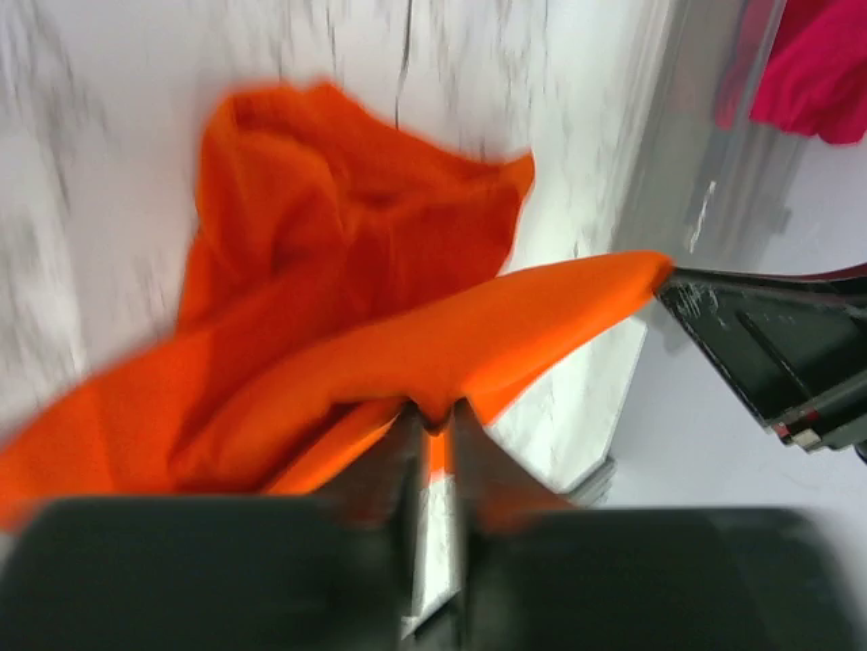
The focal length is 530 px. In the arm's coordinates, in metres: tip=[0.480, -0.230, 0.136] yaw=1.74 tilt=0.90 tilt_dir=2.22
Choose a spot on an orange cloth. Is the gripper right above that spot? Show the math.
Orange cloth: pixel (350, 238)
Where the gripper would land: (221, 280)
Offset right in the image ≈ 0.059 m
Offset up in the image ≈ 0.005 m
Image right, in the arm's axes = (cos(yaw), sin(yaw)) = (cos(1.74), sin(1.74)) = (-0.168, 0.986)
Image up, in the arm's axes = (-sin(yaw), cos(yaw)) = (-0.986, -0.168)
Move = offset right × image right + offset up × image up = 0.059 × (-0.168, 0.986) + 0.005 × (-0.986, -0.168) = (-0.015, 0.057) m
Goal = tip + move = (0.480, -0.230) + (-0.015, 0.057) = (0.465, -0.173) m
Distance to move = √((-0.015)² + 0.057²) = 0.059 m
Lined up (within 0.02 m)? 0.059 ≥ 0.02, so no
